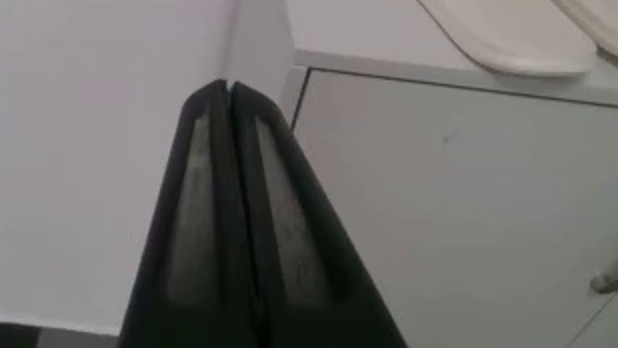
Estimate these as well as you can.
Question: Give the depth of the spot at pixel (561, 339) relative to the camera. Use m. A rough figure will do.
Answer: 0.43 m.

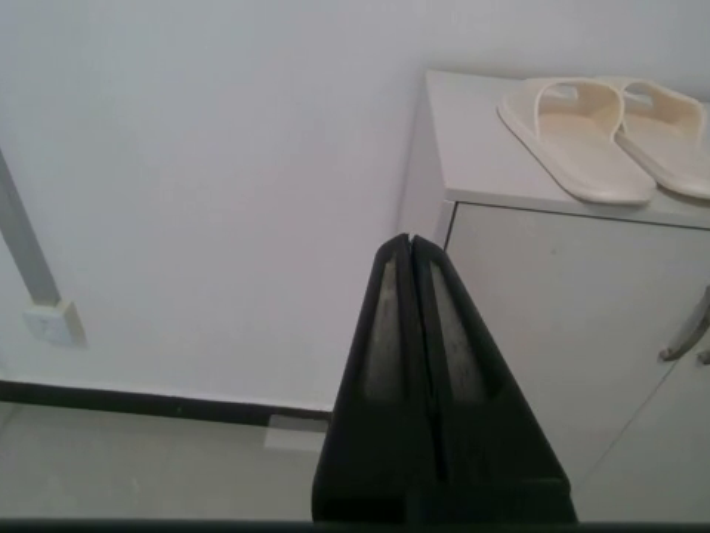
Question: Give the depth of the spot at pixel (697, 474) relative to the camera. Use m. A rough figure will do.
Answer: 0.47 m.

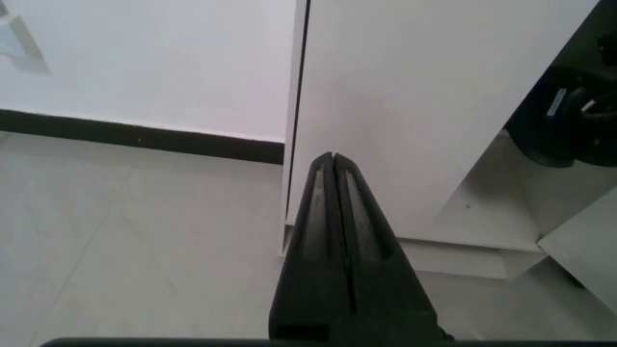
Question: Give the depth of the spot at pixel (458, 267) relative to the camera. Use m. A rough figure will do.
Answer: 0.55 m.

